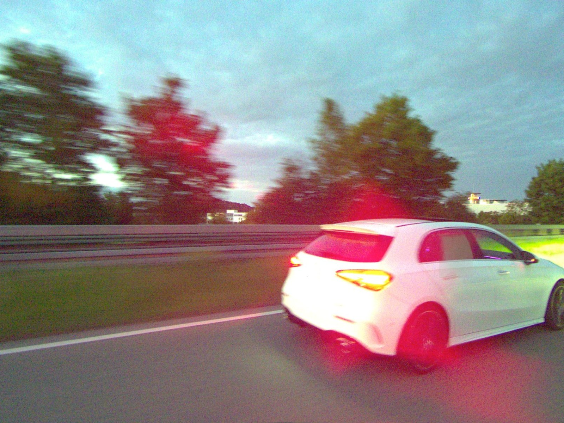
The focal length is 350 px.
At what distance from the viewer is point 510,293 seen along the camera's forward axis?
156 inches

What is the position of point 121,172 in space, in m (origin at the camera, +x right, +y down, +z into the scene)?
(-8.94, -2.11, 19.62)

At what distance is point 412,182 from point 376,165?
199 inches

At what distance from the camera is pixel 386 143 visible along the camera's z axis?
93.0 ft

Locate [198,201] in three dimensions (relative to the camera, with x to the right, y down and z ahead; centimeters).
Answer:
(-502, -58, 2110)

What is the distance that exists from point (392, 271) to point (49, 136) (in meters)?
18.1

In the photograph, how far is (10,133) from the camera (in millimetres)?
18634

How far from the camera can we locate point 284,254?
2.81 meters

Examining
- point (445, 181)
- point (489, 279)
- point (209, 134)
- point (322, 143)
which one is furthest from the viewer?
point (445, 181)

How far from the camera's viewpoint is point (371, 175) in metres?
27.0

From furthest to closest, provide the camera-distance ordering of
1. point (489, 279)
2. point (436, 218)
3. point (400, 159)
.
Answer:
point (436, 218) > point (400, 159) > point (489, 279)

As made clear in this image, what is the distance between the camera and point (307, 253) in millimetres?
2860

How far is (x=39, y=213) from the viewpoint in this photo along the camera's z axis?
56.2 feet

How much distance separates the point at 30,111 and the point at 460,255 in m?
18.9

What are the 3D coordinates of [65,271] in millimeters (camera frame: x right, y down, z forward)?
(-3810, 1022, 6188)

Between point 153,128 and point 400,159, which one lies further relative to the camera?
point 400,159

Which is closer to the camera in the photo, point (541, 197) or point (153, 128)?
point (153, 128)

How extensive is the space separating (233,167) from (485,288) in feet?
62.5

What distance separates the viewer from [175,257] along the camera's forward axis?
737 centimetres

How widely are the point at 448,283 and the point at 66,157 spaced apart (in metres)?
18.5

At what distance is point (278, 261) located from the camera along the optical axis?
2.80 m

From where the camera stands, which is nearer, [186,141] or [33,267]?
[33,267]

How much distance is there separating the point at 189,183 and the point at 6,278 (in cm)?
1539
